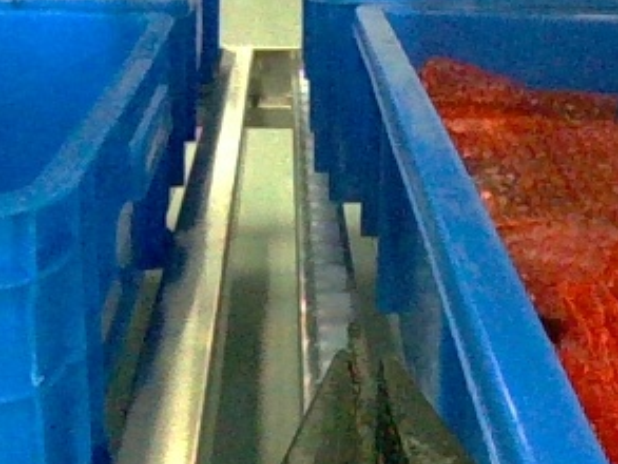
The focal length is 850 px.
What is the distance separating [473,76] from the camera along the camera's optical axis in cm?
55.0

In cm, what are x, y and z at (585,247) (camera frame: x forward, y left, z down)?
(37.9, -12.1, 0.7)

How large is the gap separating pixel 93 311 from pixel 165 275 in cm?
20.1

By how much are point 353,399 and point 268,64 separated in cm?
96.7

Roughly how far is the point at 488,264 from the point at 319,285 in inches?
13.20

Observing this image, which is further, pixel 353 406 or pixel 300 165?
pixel 300 165

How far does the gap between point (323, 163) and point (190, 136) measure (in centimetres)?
11.6

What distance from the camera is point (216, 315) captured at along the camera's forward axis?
1.684 ft

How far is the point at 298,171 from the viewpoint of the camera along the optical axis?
2.432 feet

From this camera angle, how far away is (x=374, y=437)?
86mm

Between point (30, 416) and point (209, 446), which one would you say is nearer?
point (30, 416)

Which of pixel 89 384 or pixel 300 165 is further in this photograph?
pixel 300 165

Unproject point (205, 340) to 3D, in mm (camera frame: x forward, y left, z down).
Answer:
(485, 59, 62)

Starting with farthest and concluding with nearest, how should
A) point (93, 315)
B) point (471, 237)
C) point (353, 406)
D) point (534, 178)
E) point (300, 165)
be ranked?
point (300, 165), point (534, 178), point (93, 315), point (471, 237), point (353, 406)

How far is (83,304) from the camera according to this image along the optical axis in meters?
0.32

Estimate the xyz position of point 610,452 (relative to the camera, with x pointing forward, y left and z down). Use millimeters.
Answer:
(261, -90, 66)

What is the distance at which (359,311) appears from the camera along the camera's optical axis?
55.4cm

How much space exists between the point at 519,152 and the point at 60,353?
295 millimetres

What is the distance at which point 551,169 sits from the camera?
1.570 feet

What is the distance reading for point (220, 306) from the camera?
0.52m

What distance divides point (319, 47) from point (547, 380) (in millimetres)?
465

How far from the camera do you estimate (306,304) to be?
538 millimetres

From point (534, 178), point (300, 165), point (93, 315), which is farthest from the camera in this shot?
point (300, 165)
